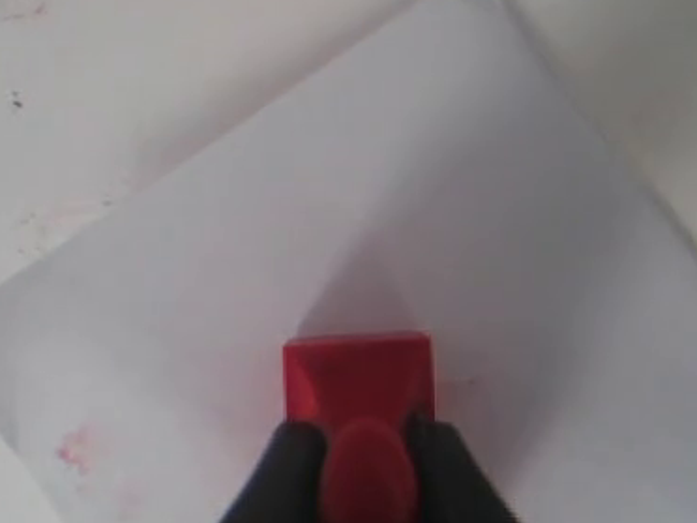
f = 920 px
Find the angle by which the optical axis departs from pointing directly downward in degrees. roughly 6°
